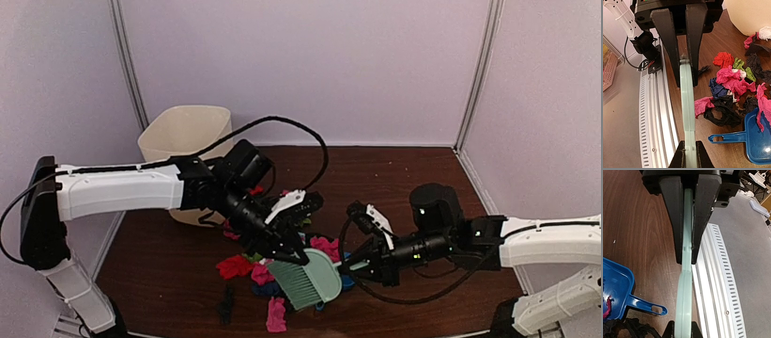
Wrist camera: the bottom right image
The distance of the spot at <664, 240> from the brush seen at <683, 305> is about 271 millimeters.
The estimated depth of the brush seen at <683, 305> from the camera is 78 millimeters.
The estimated depth of the spot at <732, 318> from the camera is 298 millimeters.
The distance from the camera to the spot at <605, 277> comes out to 233 millimeters.
Comparing the spot at <706, 308> and the spot at <664, 240>, the smaller distance from the camera belongs to the spot at <706, 308>.
distance from the spot at <732, 318> to the spot at <605, 277> is roughly 307 millimeters
A straight line from the spot at <704, 329> to the spot at <740, 307> would be 124 millimeters long.
The spot at <604, 225> lies at roughly 289 millimeters from the camera.
